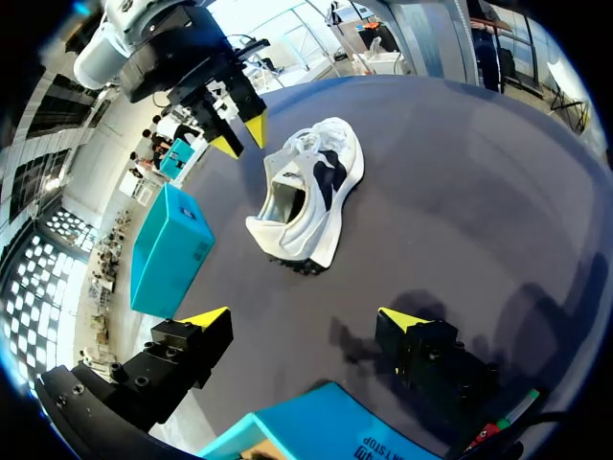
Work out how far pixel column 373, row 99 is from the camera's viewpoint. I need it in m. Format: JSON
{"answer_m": 0.388}
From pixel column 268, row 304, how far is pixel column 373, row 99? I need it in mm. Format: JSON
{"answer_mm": 497}
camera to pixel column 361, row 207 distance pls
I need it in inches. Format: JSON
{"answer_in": 11.6}
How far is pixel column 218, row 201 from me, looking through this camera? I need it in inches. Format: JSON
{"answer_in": 21.9}
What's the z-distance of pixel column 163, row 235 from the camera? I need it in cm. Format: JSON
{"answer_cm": 37.2}
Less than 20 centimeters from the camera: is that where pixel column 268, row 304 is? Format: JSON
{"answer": false}
